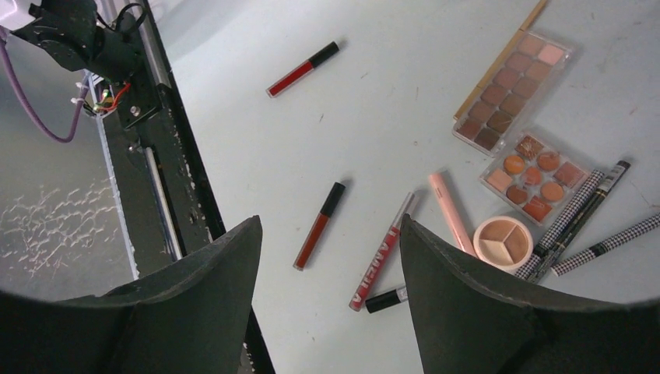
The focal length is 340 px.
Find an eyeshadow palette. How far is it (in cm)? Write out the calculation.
Pixel: (532, 175)
Endpoints: (502, 151), (566, 200)
Apparent span = √((566 - 502)² + (200 - 151)²) = 81 px
Actual span ≈ 7.1 cm
Distance = focal length · actual span / apparent span = 340 · 7.1 / 81 = 29.8 cm
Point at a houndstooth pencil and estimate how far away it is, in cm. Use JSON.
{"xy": [581, 257], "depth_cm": 29.3}
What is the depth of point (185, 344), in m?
0.072
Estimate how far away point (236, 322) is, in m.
0.110
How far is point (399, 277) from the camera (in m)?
0.340
